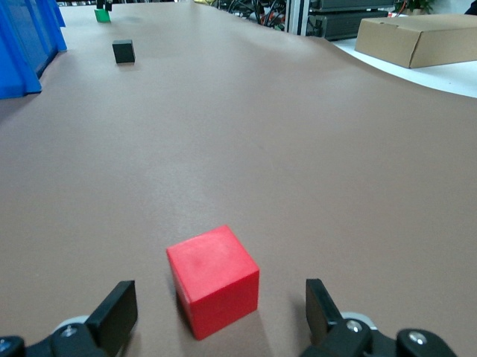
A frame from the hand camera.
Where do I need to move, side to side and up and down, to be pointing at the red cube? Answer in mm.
1 millimeter left, 18 millimeters up.
